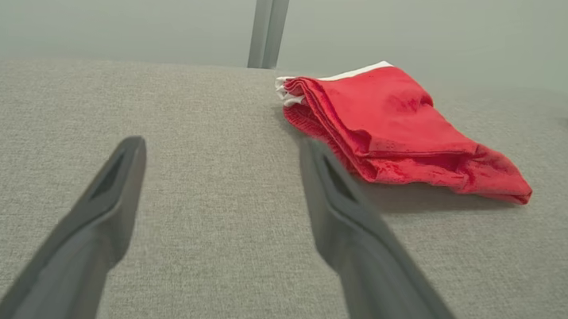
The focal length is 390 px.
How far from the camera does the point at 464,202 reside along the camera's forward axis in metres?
0.34

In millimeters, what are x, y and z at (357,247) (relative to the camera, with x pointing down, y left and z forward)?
(17, -14, 82)

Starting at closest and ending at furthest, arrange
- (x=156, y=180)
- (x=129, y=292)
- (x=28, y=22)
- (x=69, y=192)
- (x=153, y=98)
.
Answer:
1. (x=129, y=292)
2. (x=69, y=192)
3. (x=156, y=180)
4. (x=153, y=98)
5. (x=28, y=22)

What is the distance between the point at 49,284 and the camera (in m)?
0.06

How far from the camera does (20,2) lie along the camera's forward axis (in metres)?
0.64

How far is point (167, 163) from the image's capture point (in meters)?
0.30

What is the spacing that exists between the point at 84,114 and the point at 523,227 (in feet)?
1.22

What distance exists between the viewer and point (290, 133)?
36.7 cm

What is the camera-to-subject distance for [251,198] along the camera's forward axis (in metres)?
0.29

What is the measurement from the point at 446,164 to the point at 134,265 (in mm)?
231

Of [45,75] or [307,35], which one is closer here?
[45,75]

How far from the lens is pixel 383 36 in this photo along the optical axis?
2.862ft

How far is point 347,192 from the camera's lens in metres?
0.09

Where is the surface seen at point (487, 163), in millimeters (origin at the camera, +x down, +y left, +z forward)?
(2, -150, 320)

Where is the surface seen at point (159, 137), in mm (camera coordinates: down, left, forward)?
(-19, 107, 323)

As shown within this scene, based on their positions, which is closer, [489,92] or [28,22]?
[489,92]

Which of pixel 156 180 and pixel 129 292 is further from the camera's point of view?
pixel 156 180

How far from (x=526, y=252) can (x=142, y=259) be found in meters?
0.27

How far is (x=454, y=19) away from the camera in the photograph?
2.902 feet

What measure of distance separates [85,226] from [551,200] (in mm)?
398

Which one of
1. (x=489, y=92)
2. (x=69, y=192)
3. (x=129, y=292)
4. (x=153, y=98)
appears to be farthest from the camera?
(x=489, y=92)

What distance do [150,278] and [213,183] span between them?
91 millimetres

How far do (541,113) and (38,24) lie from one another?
837 mm
